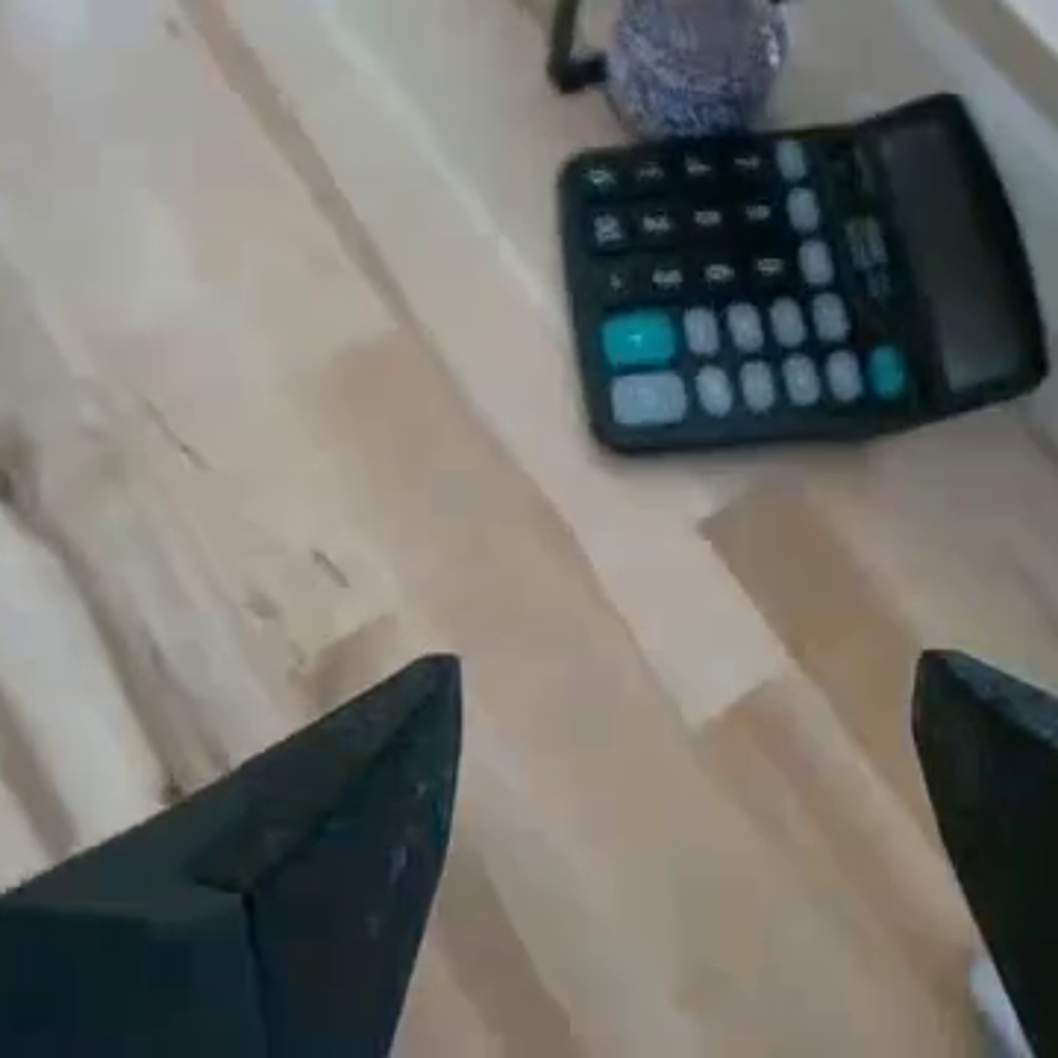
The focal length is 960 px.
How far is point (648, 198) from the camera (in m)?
0.315
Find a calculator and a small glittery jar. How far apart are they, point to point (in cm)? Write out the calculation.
Calculator: at (803, 289), depth ≈ 30.1 cm
Small glittery jar: at (697, 48), depth ≈ 32.7 cm
Gap in the image plane ≈ 9.5 cm
Depth gap = 32.7 - 30.1 = 2.6 cm
Distance = sqrt(gap in the image plane^2 + depth gap^2) = sqrt(9.5^2 + 2.6^2) = 9.8 cm
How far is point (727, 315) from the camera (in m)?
0.297
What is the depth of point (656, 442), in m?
0.286
